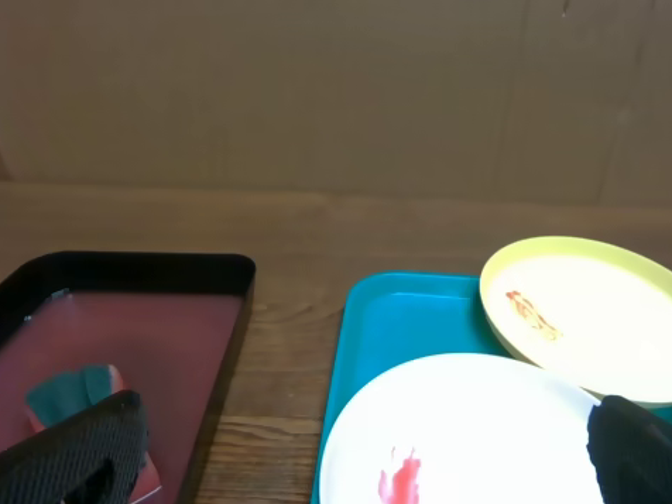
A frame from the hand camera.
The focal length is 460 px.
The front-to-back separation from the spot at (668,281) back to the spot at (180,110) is 0.227 metres.
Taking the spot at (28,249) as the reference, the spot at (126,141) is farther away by 0.131 metres.
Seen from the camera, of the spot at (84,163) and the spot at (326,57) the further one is the spot at (84,163).
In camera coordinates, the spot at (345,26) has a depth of 0.530 metres.
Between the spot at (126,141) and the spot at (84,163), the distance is 0.072 metres.
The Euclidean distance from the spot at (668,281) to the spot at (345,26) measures 0.428 metres.
